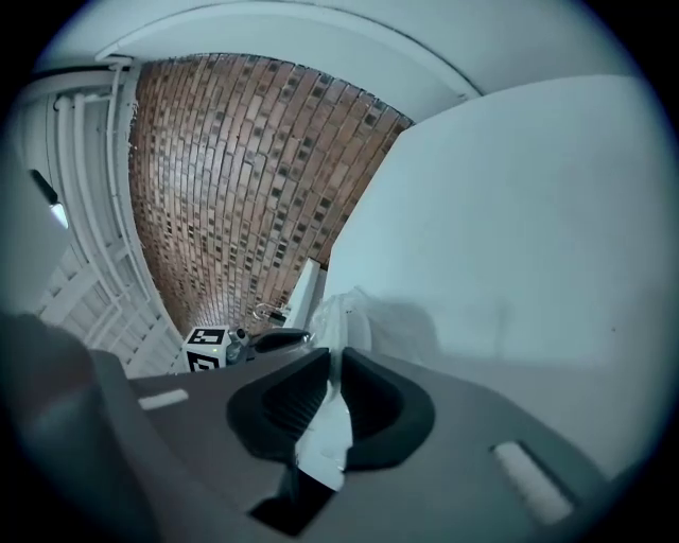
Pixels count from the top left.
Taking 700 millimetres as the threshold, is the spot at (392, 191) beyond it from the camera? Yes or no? no
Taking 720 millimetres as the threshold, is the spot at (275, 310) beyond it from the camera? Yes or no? yes
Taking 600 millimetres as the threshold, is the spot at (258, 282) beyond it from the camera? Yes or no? yes
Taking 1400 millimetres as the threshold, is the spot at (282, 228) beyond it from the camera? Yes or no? no
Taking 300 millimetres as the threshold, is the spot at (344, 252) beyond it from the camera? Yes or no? yes
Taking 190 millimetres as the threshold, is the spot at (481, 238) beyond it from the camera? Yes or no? no
